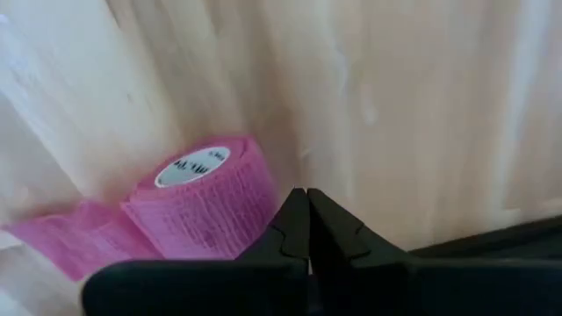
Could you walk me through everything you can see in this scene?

A roll of pink, crinkly wrap lies on its side on a pale, wood-like surface, with a loose end trailing off to the left. A white oval label with dark lettering sits on the end of the roll. Black gripper parts fill the bottom of the view, and the whole image is a little blurry.

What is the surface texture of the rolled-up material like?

It has a fine, crinkled, woven-looking texture.

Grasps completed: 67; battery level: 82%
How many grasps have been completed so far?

67 grasps

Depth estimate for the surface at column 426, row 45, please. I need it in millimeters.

120 millimetres

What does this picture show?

A black gripper is close to a partly unrolled pink roll of wrap on a light wood-like surface.

